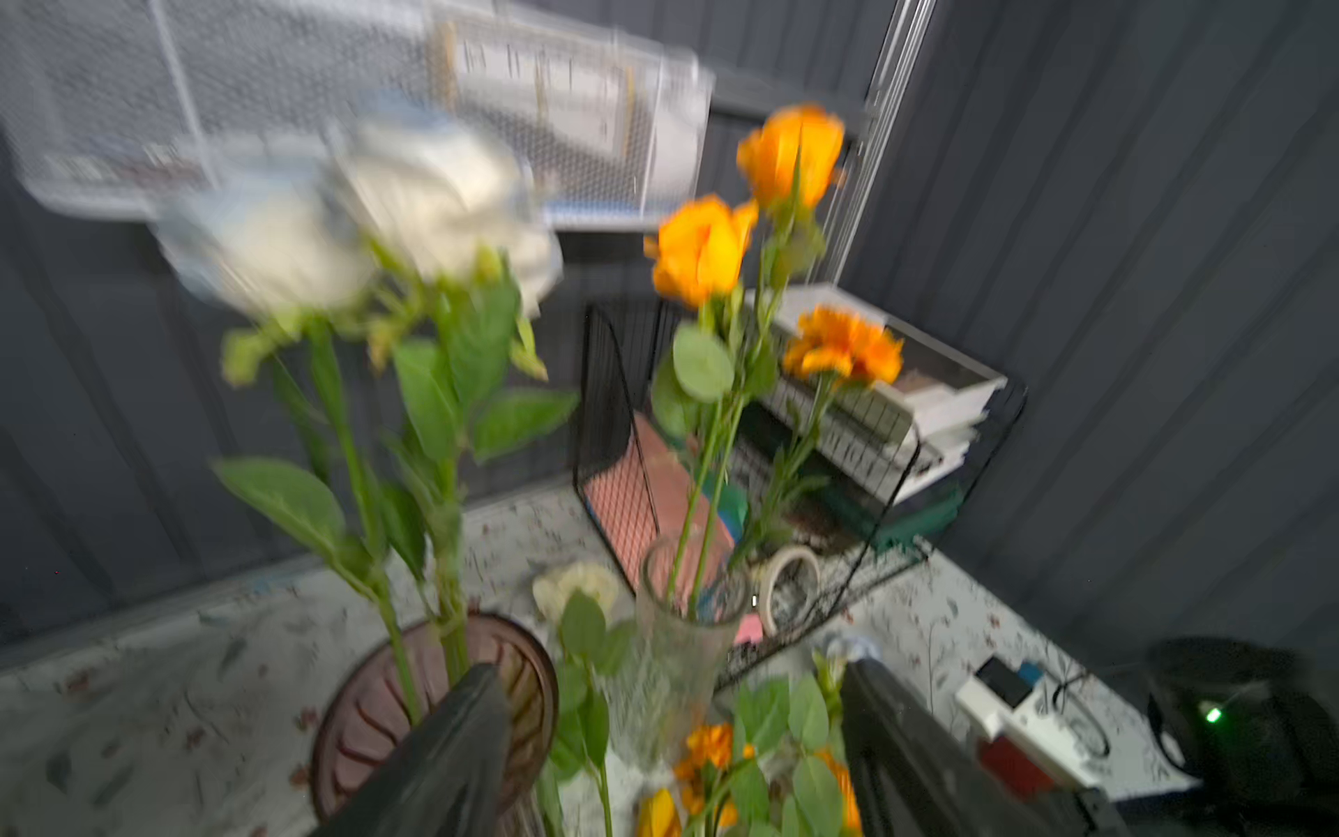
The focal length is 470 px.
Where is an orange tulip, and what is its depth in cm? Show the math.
Position in the image: (806, 129)
Endpoints: (744, 140), (833, 170)
Apparent size = √((833 − 744)² + (170 − 140)²) = 94 px
Actual size ≈ 6.5 cm
Distance from the camera = focal length × actual size / apparent size = 470 × 6.5 / 94 = 32.5 cm
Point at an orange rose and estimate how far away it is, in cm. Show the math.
Position in the image: (839, 344)
Endpoints: (794, 339), (900, 351)
Apparent size = √((900 − 794)² + (351 − 339)²) = 107 px
Actual size ≈ 6.5 cm
Distance from the camera = focal length × actual size / apparent size = 470 × 6.5 / 107 = 28.6 cm
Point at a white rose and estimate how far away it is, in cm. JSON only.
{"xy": [258, 248], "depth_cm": 16.7}
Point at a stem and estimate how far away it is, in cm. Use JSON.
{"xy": [411, 702], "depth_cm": 21.9}
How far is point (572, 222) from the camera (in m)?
0.361
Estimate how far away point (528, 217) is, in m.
0.198
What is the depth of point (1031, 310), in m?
0.541
